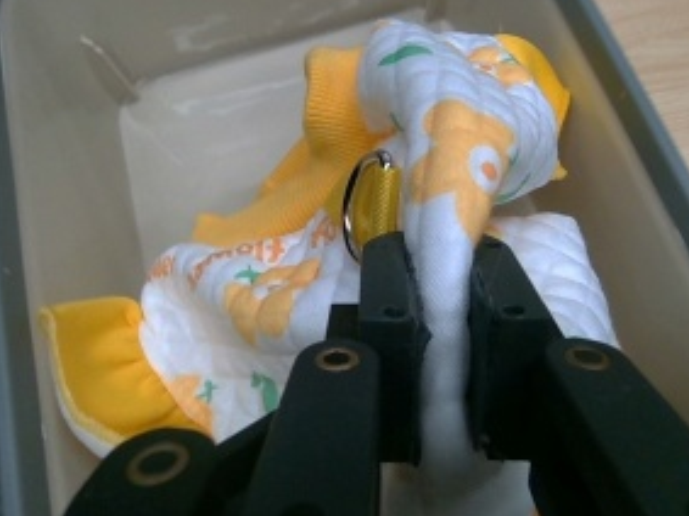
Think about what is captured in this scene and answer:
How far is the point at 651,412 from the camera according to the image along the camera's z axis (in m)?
0.059

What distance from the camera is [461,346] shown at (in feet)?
0.294

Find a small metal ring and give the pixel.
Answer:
(359, 198)

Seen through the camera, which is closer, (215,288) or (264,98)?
(215,288)

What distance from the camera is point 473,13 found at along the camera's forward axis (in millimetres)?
240

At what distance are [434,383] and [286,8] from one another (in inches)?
8.53

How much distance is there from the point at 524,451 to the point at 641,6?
277 millimetres

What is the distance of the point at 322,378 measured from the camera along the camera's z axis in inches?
2.71

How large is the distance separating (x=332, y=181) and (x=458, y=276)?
95 millimetres

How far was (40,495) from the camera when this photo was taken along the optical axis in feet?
0.445

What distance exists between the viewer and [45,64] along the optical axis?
0.669 ft

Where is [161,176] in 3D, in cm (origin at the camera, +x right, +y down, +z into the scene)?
(-8.5, -3.8, 25.1)

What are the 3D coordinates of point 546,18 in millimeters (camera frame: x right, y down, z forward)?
(72, -86, 182)

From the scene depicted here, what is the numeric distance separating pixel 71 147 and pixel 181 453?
0.180 metres

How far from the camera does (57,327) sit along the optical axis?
0.152 metres

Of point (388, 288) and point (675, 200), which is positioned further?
point (675, 200)

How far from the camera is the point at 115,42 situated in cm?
23.6

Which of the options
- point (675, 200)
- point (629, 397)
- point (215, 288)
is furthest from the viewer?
point (215, 288)

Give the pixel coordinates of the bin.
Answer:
(45, 137)

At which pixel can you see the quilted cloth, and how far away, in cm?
[471,186], 10.0 cm
